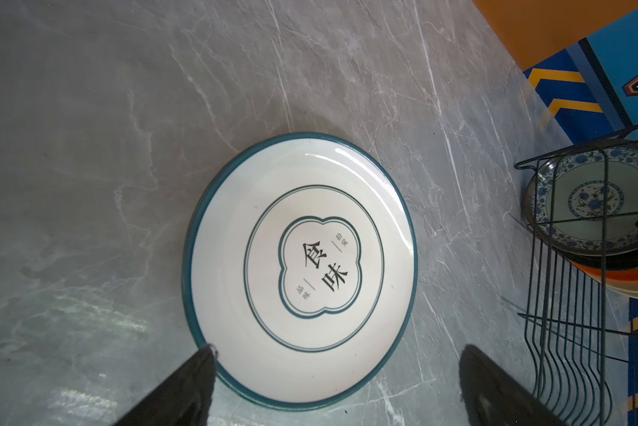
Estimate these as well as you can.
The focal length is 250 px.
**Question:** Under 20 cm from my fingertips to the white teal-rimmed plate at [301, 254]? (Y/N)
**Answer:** Y

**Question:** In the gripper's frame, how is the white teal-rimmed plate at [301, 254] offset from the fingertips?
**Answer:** 2.6 cm to the left, then 2.0 cm down, then 9.5 cm forward

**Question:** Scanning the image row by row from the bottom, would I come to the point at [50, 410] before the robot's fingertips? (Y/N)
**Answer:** Y

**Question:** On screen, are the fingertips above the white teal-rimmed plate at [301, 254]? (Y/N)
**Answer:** N

